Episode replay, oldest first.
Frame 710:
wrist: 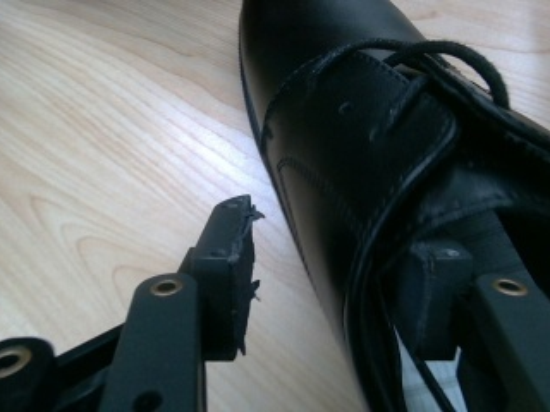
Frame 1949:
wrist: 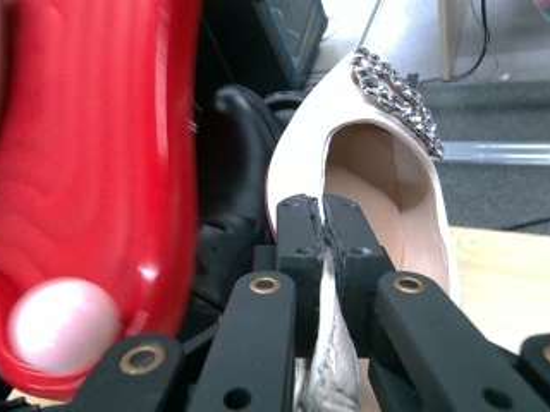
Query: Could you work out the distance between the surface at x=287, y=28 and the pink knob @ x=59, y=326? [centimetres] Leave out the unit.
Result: 169.3
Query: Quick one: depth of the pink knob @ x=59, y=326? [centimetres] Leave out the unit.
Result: 12.1
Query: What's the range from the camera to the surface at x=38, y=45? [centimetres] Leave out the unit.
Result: 21.1
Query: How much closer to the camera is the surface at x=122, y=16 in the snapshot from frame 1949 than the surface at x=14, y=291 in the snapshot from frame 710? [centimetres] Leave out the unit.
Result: 3.0
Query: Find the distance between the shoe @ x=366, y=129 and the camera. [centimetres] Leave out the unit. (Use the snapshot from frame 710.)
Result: 9.1
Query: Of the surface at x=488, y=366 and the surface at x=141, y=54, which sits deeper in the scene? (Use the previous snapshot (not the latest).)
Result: surface at x=141, y=54
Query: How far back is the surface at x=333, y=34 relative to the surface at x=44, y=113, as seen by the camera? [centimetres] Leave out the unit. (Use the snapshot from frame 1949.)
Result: 174.8
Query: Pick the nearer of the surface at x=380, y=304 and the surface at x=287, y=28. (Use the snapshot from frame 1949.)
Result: surface at x=380, y=304
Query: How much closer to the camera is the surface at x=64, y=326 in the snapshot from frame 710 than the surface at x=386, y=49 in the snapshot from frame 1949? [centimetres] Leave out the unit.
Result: 155.6
